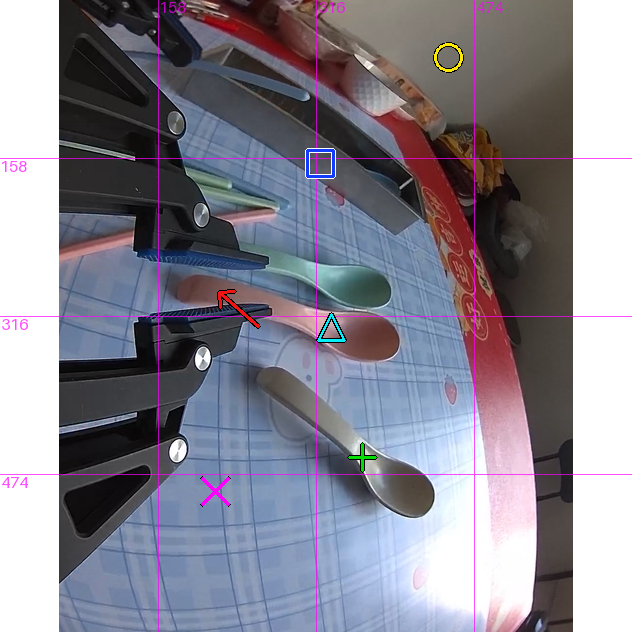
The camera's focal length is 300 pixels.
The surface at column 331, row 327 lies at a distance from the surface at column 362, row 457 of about 8 cm.
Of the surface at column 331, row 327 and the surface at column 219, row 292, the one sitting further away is the surface at column 331, row 327.
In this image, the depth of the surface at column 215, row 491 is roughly 12 cm.
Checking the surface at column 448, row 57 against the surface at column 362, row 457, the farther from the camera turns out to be the surface at column 448, row 57.
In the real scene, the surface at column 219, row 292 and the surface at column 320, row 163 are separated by 17 cm, point to point.
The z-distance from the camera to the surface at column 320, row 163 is 25 cm.
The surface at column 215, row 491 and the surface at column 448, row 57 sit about 111 cm from each other.
